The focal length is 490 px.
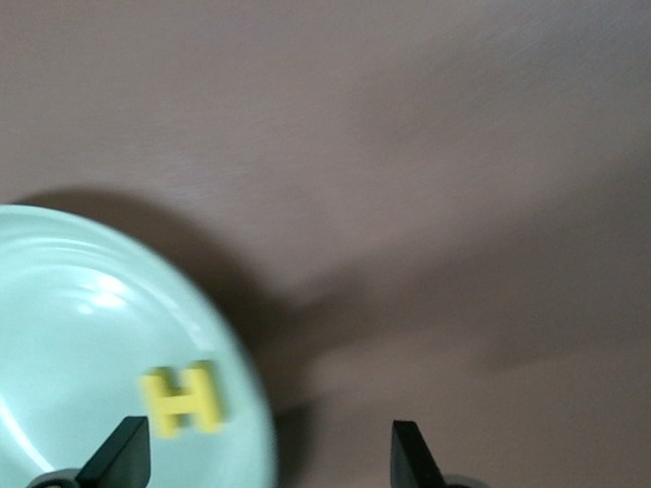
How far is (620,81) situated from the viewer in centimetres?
17.4

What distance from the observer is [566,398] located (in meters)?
0.20

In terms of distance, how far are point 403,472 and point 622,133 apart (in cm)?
13.9

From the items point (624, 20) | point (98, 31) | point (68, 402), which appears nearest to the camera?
point (624, 20)

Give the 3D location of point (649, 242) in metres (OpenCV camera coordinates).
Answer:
(0.118, 0.000, 0.183)

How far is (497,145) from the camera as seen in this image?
0.18m

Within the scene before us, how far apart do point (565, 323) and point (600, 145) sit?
2.66 inches

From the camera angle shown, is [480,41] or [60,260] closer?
[480,41]

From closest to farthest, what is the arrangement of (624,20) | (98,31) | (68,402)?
(624,20)
(98,31)
(68,402)

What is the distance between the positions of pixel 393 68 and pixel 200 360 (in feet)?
0.47

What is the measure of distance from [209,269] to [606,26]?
0.559 ft

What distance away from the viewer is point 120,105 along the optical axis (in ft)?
0.64

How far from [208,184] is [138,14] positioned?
70 millimetres

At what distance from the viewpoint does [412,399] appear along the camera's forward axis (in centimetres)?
20.6

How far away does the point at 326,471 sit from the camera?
0.22 metres

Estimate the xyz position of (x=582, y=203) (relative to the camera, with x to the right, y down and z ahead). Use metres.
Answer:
(0.094, -0.015, 0.183)

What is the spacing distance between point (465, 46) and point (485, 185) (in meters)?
0.05

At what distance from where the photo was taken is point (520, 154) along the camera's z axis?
182mm

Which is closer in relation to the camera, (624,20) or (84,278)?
(624,20)

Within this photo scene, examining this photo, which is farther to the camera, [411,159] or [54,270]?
[54,270]

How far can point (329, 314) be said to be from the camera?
0.665ft

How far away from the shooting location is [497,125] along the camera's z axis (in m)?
0.18

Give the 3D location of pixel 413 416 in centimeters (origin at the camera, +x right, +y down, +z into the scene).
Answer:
(3.8, 7.4, 20.7)
